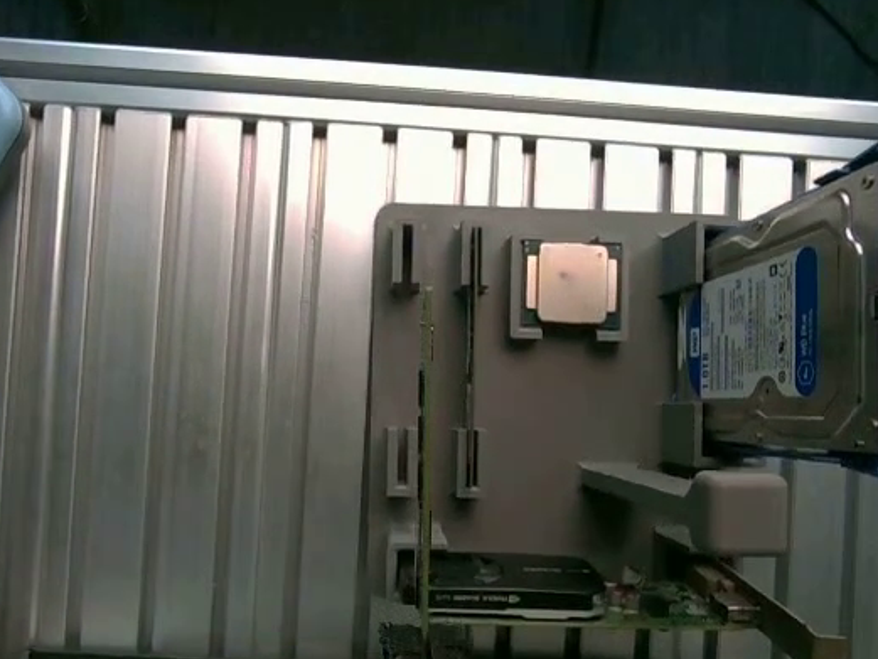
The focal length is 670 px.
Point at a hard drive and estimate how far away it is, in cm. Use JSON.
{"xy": [803, 331], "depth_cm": 26.1}
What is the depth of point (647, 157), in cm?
38.1
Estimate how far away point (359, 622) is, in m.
0.36
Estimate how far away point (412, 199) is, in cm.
37.4
